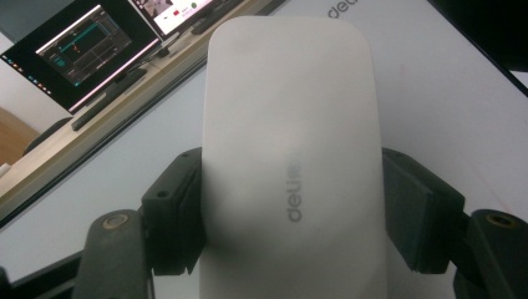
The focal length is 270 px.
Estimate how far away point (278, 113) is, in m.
0.092
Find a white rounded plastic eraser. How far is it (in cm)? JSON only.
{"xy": [292, 188], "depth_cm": 8.7}
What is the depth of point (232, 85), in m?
0.095
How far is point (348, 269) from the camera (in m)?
0.083
